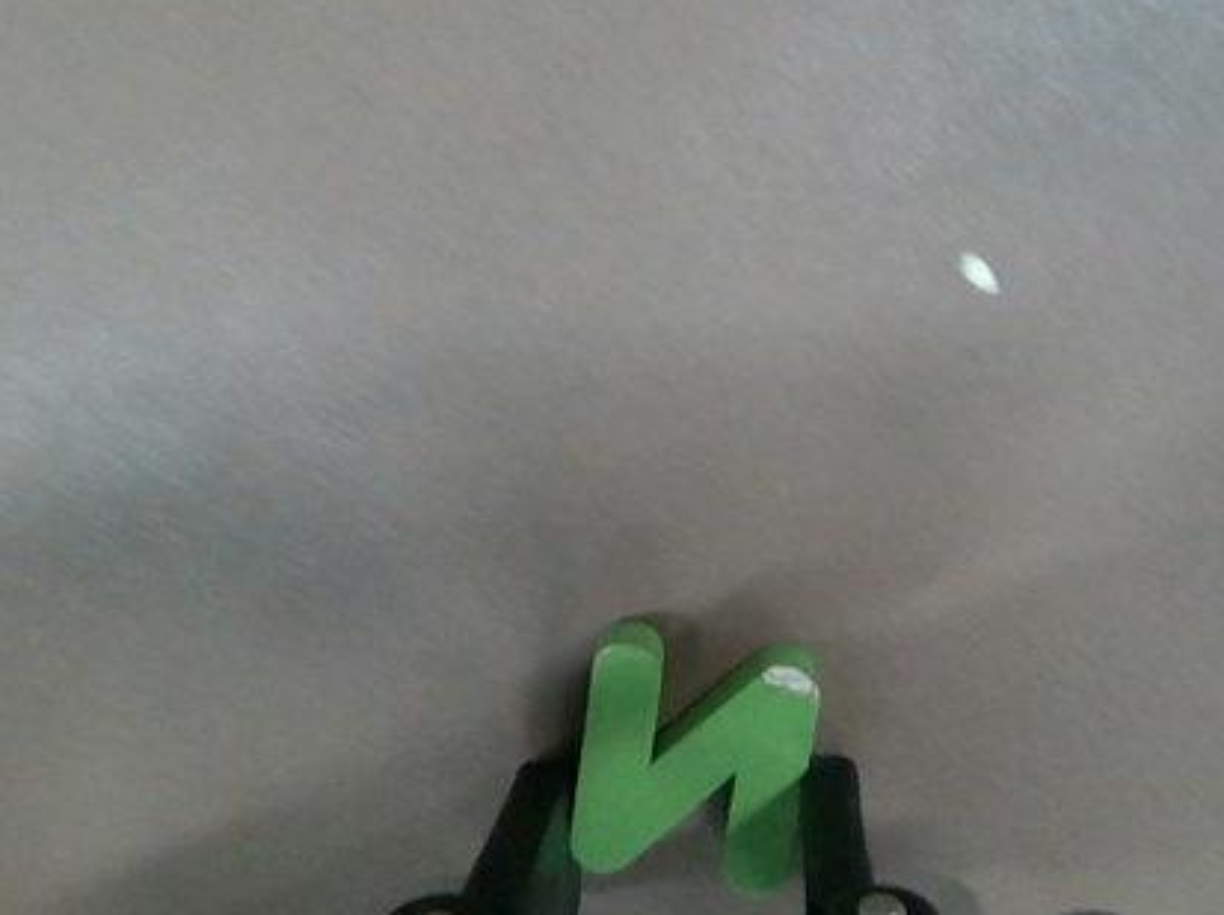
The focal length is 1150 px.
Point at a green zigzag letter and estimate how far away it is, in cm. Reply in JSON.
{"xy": [742, 738], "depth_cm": 14.7}
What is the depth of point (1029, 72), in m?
0.14
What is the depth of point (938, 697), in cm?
15.4
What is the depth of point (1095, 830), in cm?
15.6
